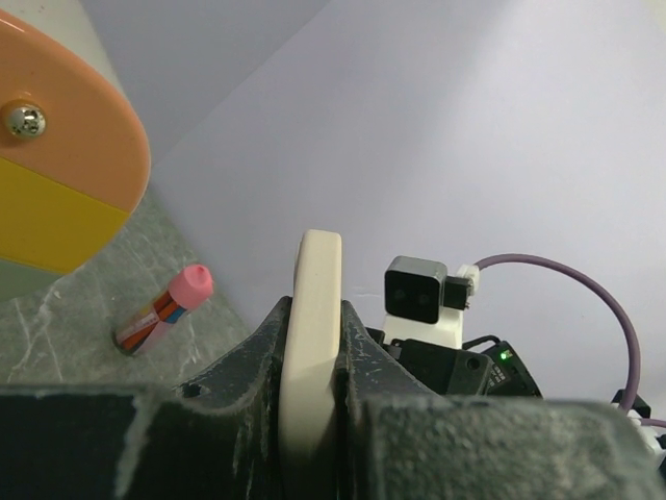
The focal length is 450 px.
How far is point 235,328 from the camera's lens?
0.767 m

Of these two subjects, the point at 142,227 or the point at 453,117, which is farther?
the point at 453,117

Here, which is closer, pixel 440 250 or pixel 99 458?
pixel 99 458

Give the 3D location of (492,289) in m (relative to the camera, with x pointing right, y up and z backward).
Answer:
(0.279, -0.068, -0.779)

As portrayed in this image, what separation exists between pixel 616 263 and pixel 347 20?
0.640 m

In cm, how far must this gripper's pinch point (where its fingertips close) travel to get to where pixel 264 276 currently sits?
72.4

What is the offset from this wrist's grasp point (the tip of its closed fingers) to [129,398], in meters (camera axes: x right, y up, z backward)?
(-0.012, 0.007, 0.114)

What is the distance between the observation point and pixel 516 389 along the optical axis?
350 mm

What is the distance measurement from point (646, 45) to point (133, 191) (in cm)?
83.5

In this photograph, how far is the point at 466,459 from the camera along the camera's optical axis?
32mm

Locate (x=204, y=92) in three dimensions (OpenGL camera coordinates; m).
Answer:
(-0.235, 0.289, -0.825)

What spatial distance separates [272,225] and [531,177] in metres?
0.472

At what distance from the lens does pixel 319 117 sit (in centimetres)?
83.5

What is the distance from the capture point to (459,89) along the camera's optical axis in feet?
2.576

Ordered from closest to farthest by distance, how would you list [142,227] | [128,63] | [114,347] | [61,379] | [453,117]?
[61,379]
[114,347]
[128,63]
[142,227]
[453,117]

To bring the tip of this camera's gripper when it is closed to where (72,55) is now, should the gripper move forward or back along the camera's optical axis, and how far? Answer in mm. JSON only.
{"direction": "forward", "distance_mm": 117}

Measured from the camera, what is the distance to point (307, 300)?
10.9 cm

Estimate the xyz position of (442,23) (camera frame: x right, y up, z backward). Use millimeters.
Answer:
(194, 399, -789)

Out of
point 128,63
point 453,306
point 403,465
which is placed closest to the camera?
point 403,465

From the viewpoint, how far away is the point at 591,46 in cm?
74.9

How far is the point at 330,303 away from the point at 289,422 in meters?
0.036

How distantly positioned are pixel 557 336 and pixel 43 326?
2.458ft

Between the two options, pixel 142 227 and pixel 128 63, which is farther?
pixel 142 227

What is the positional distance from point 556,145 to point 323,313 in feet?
2.577

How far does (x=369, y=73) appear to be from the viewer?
81.4 cm

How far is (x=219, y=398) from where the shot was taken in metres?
0.070

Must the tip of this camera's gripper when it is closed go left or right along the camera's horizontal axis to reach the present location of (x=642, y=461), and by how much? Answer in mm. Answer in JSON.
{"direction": "right", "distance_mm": 28}
